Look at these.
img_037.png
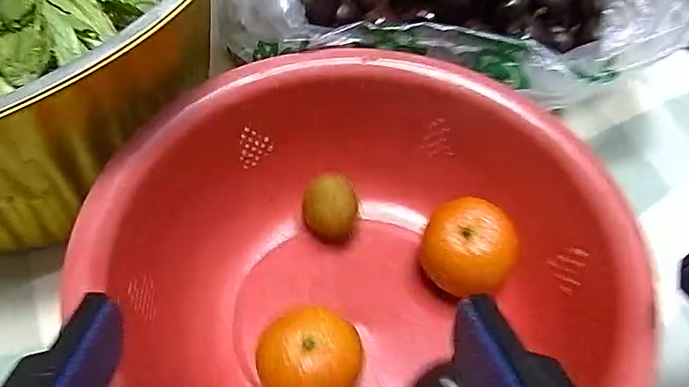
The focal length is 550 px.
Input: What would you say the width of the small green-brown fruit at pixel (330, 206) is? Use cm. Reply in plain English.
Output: It measures about 2.3 centimeters.
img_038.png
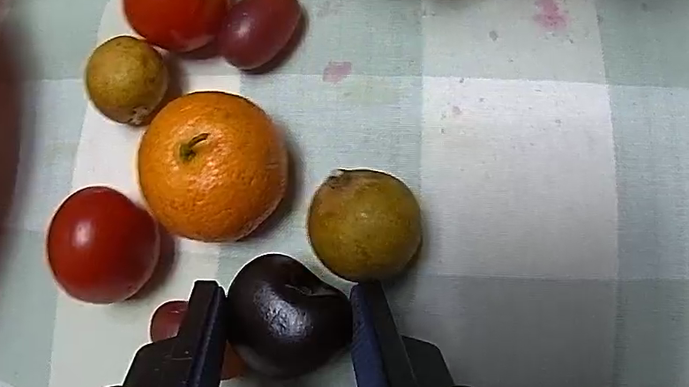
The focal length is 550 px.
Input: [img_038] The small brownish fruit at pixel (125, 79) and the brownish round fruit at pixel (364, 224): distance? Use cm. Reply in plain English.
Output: Roughly 7.8 centimeters in a straight line.
